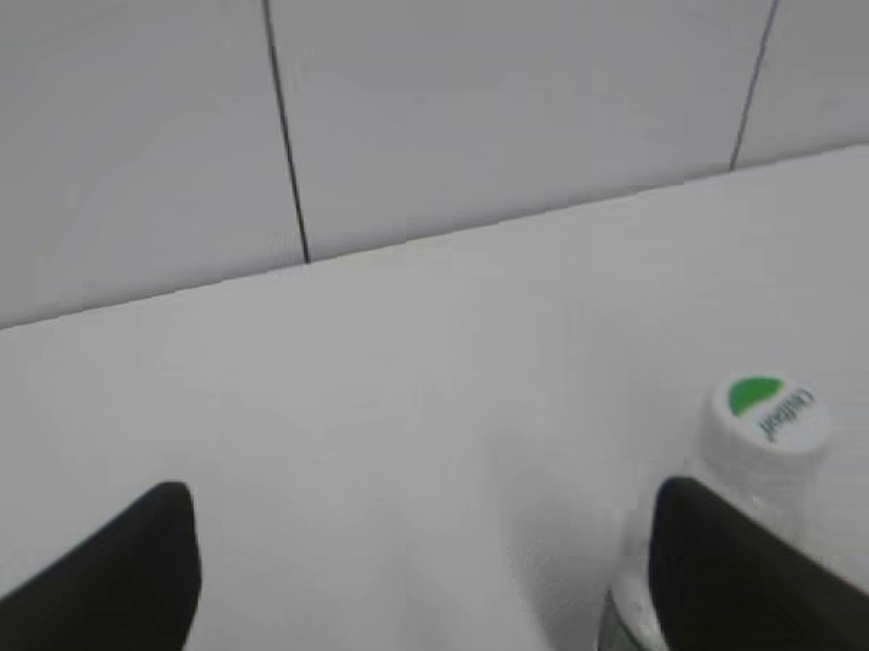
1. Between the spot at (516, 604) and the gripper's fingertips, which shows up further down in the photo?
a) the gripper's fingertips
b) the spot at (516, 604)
b
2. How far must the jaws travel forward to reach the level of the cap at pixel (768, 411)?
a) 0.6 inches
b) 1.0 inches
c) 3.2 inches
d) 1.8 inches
c
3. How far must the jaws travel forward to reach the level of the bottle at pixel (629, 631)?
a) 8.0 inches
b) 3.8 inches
b
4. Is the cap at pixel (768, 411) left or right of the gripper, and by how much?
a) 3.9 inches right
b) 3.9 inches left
a
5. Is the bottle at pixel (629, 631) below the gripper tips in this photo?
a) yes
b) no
a
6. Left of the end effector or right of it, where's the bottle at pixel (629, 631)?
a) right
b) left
a
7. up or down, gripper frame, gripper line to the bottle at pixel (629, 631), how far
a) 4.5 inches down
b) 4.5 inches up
a
